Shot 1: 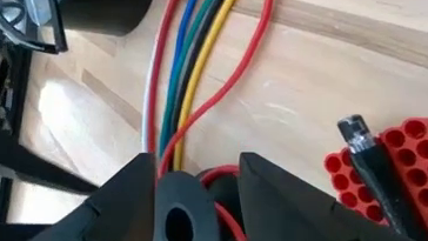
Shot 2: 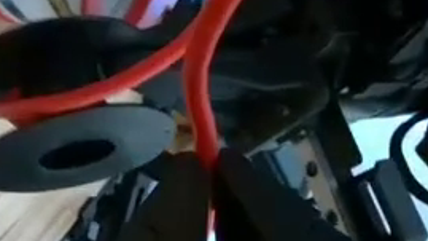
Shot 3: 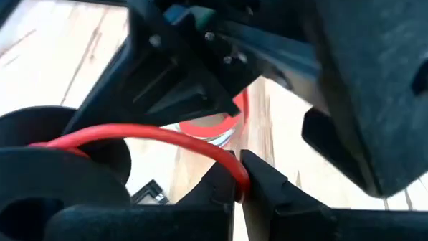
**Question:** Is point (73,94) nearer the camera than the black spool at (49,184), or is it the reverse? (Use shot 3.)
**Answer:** black spool at (49,184)

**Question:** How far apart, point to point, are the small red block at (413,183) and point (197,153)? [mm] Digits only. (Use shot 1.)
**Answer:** 138

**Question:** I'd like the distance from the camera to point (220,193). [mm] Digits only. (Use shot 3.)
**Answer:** 64

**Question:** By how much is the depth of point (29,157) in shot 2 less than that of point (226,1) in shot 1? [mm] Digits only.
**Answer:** 79

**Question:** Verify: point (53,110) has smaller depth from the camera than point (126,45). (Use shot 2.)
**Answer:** Yes

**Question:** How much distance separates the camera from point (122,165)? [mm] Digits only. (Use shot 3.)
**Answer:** 119

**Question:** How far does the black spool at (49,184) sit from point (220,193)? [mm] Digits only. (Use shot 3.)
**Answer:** 62

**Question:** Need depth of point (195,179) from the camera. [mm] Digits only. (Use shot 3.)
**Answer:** 285

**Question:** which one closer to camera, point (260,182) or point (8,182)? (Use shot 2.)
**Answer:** point (260,182)

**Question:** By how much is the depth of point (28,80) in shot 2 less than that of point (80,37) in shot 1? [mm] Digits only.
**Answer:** 232

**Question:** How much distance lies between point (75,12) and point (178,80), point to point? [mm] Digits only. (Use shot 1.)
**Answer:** 91

